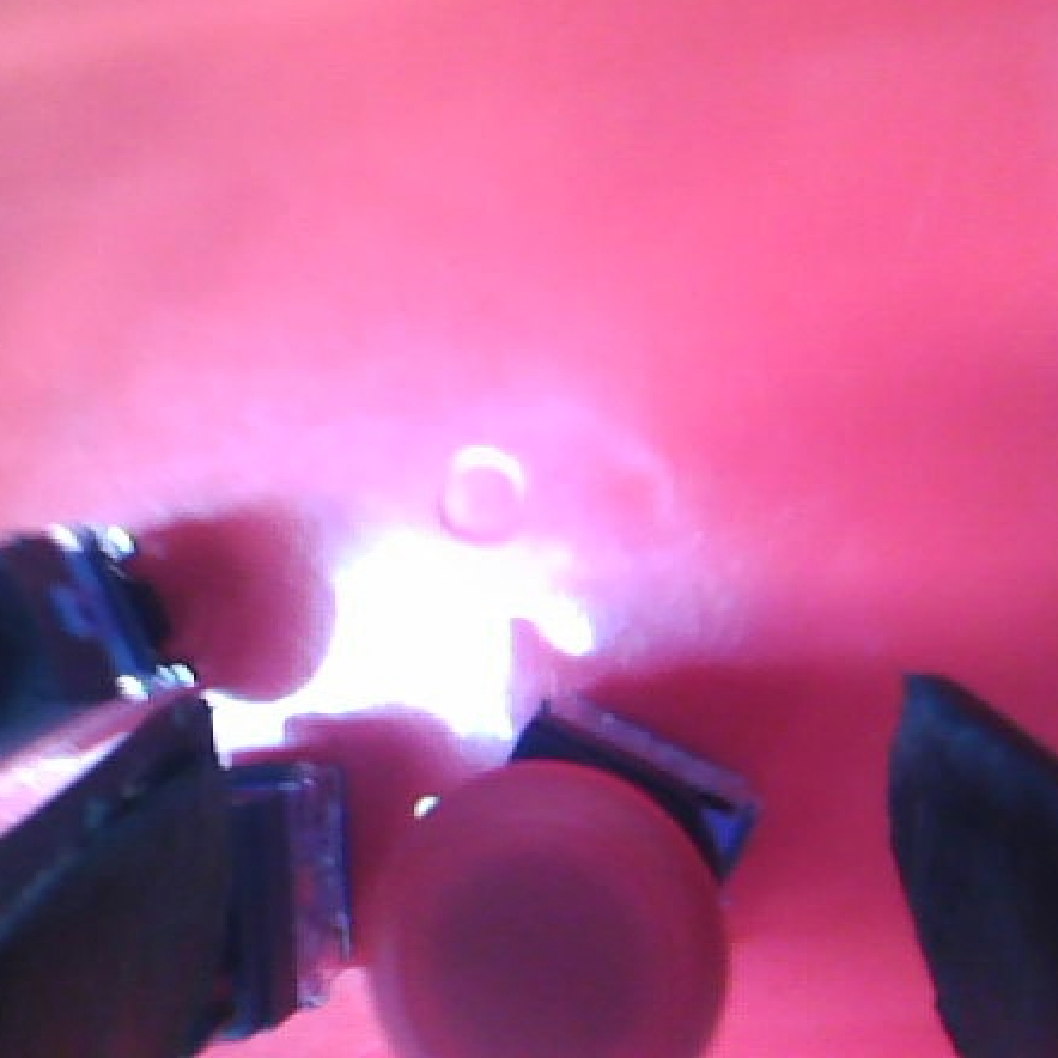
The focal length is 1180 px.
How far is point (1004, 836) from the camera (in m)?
0.091
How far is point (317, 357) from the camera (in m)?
0.209
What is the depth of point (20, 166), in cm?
22.0
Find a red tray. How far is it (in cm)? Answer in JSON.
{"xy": [870, 269], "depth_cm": 19.4}
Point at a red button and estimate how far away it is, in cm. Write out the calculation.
Pixel: (554, 917)
Endpoints: (369, 909), (721, 909)
Size in pixels = 721 - 369 = 352 px
Physical size ~ 3.7 cm
Distance = focal length * physical size / size in pixels = 1180 * 3.7 / 352 = 12.4 cm
